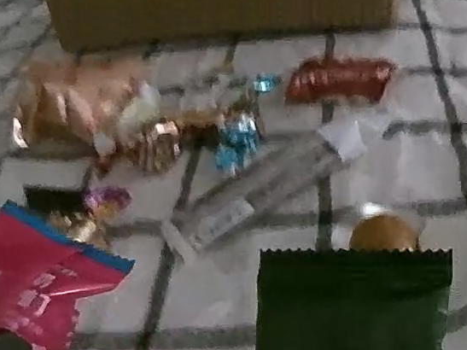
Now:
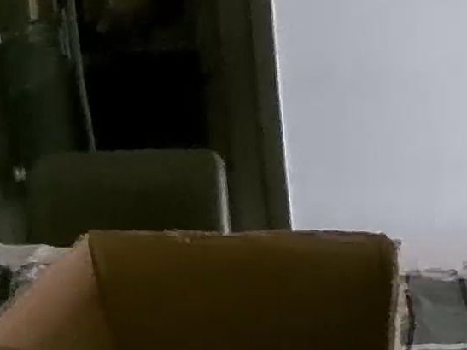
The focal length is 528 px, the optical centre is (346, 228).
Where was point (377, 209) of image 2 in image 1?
out of view
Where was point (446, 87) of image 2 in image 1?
out of view
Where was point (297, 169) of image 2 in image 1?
out of view
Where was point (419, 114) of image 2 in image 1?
out of view
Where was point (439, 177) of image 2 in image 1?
out of view
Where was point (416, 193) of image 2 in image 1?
out of view
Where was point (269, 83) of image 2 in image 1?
out of view
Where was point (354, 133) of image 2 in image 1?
out of view
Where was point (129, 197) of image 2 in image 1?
out of view
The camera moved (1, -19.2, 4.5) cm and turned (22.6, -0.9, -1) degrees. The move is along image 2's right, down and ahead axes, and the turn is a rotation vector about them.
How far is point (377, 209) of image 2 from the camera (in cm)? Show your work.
In image 1: out of view, so can't triangulate
Depth by eye ≈ 144.4 cm
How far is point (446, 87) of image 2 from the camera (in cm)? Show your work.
In image 1: out of view, so can't triangulate
Depth by eye ≈ 127.8 cm
